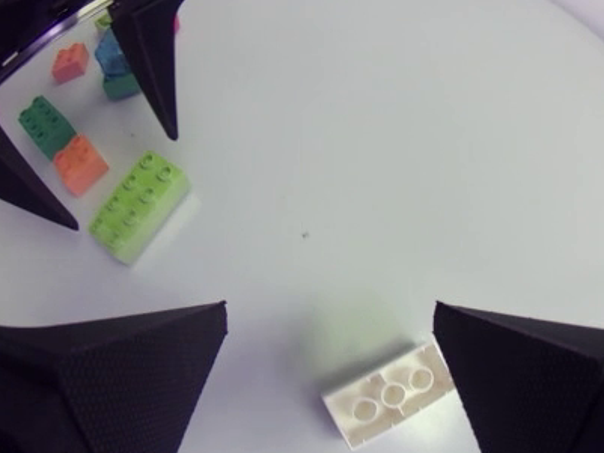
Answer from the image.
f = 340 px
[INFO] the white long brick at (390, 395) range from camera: 6 inches
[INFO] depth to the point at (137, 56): 5 inches
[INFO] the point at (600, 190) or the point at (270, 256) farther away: The point at (600, 190)
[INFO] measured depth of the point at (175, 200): 8 inches
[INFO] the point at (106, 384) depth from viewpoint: 2 inches
